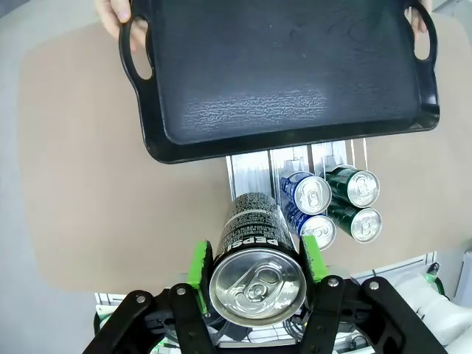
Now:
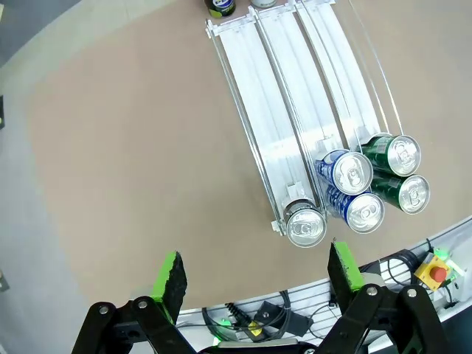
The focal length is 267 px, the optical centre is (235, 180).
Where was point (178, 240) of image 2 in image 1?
[141, 229]
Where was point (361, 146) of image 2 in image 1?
[325, 173]
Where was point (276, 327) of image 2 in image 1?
[217, 329]
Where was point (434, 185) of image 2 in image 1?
[388, 222]
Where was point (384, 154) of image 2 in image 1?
[345, 184]
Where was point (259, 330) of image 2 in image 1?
hidden
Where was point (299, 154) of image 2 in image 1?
[267, 169]
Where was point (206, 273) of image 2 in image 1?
[159, 264]
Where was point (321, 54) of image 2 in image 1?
hidden
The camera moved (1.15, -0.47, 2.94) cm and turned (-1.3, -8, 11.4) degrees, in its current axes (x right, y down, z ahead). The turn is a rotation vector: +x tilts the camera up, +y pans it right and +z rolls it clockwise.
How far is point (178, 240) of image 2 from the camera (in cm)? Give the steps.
In image 1: (141, 229)
Lens distortion: too large to triangulate
Estimated depth ≈ 49.0 cm
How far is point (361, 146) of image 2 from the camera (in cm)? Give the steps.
In image 1: (325, 173)
Lens distortion: too large to triangulate
Estimated depth ≈ 41.1 cm
